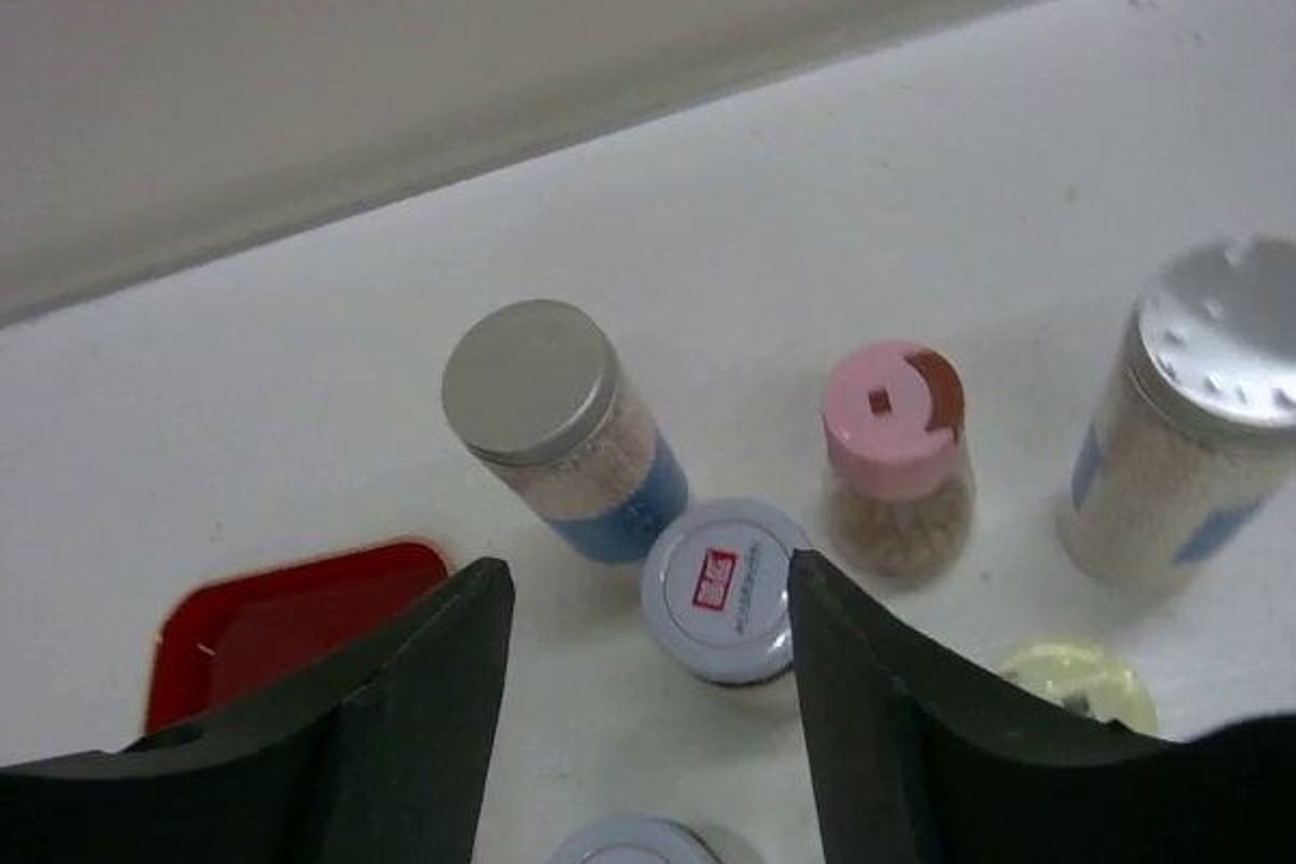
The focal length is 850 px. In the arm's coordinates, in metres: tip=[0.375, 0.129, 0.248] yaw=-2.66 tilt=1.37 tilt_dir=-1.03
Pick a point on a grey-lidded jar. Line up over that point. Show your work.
Grey-lidded jar: pixel (1241, 360)
Spot straight below the gripper: (820, 765)
Offset right in the picture: about 0.134 m
Offset up in the picture: about 0.071 m
Picture right, in the arm's axes = (cos(yaw), sin(yaw)) = (cos(-2.66), sin(-2.66)) = (-0.886, -0.463)
Picture up, in the arm's axes = (-sin(yaw), cos(yaw)) = (0.463, -0.886)
Move = offset right * picture right + offset up * picture up = 0.134 * (-0.886, -0.463) + 0.071 * (0.463, -0.886) = (-0.086, -0.125) m
New position = tip + move = (0.375, 0.129) + (-0.086, -0.125) = (0.289, 0.004) m
Length of the move = sqrt((-0.086)^2 + (-0.125)^2) = 0.152 m
Already lined up (within 0.02 m)? 0.152 >= 0.02, so no
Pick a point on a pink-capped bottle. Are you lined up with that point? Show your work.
Pink-capped bottle: pixel (900, 500)
Spot straight below the gripper: (820, 765)
Offset right in the picture: about 0.045 m
Offset up in the picture: about 0.075 m
Picture right, in the arm's axes = (cos(yaw), sin(yaw)) = (cos(-2.66), sin(-2.66)) = (-0.886, -0.463)
Picture up, in the arm's axes = (-sin(yaw), cos(yaw)) = (0.463, -0.886)
Move = offset right * picture right + offset up * picture up = 0.045 * (-0.886, -0.463) + 0.075 * (0.463, -0.886) = (-0.005, -0.087) m
New position = tip + move = (0.375, 0.129) + (-0.005, -0.087) = (0.370, 0.042) m
Length of the move = sqrt((-0.005)^2 + (-0.087)^2) = 0.087 m
Lined up (within 0.02 m)? 0.087 >= 0.02, so no
